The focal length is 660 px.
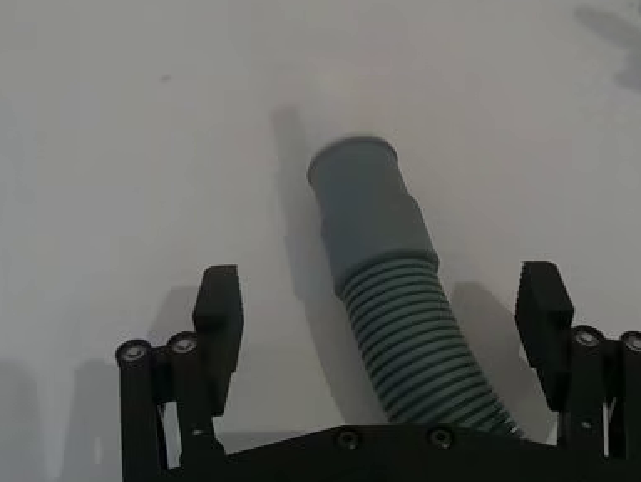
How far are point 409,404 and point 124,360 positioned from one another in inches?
2.43

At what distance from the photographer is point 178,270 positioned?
173 mm

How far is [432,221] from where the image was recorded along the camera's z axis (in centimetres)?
17.5

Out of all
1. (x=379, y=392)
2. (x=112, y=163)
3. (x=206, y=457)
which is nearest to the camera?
(x=206, y=457)

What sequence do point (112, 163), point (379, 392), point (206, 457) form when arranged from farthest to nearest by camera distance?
point (112, 163) > point (379, 392) > point (206, 457)

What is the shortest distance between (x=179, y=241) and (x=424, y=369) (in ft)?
0.240

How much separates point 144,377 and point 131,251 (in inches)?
1.86

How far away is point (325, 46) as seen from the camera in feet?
0.675

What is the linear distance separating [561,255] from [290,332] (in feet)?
0.243

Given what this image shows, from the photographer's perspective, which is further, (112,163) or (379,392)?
(112,163)

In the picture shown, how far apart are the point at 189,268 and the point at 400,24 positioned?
0.346 feet

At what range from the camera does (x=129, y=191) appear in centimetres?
18.5

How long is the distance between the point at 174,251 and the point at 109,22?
0.092m

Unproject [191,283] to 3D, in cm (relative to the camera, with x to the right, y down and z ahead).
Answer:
(-3.3, 1.1, 17.1)

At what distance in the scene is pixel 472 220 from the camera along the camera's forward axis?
0.176 meters

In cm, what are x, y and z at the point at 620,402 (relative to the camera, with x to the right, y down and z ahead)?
(6.0, 3.2, 13.0)

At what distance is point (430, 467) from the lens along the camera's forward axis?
10.4 centimetres

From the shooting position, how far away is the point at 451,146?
0.615ft

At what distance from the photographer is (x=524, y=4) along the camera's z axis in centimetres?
21.9

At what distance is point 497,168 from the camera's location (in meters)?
0.185

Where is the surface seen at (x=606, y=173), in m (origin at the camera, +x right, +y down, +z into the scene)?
(0.083, -0.020, 0.186)
